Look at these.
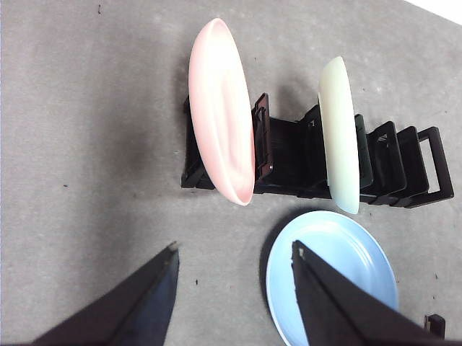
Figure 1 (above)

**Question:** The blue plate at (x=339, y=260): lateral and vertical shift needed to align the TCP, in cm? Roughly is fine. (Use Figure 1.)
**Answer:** 14 cm to the right, then 20 cm down

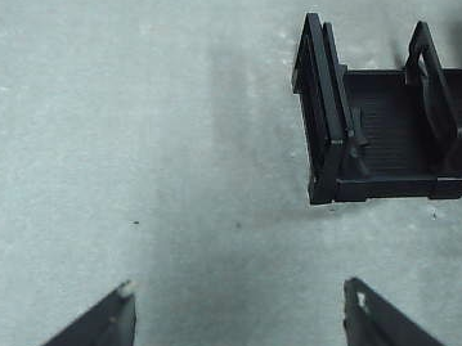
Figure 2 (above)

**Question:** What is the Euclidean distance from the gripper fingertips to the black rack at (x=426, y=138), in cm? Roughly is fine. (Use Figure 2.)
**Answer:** 36 cm

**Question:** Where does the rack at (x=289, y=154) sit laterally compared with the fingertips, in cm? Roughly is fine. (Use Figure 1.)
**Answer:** 7 cm to the right

